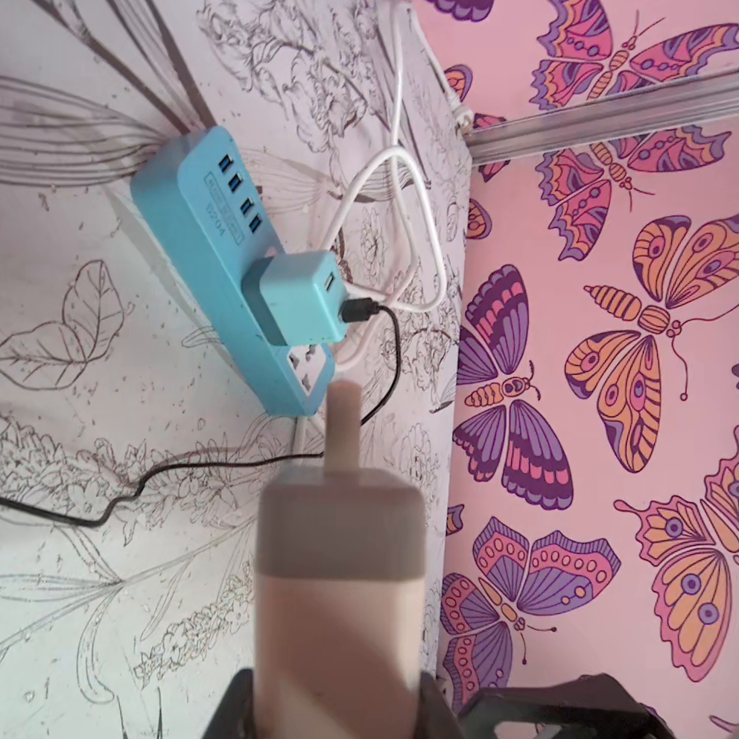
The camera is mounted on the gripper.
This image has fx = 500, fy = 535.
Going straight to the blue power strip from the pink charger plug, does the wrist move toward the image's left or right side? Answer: left
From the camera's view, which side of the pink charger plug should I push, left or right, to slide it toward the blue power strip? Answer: right
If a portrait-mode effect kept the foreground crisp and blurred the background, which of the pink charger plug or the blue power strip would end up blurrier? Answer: the blue power strip
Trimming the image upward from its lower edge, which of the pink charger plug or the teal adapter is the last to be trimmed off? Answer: the teal adapter
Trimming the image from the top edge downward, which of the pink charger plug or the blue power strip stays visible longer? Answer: the pink charger plug
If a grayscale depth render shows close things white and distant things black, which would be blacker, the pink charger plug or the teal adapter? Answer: the teal adapter
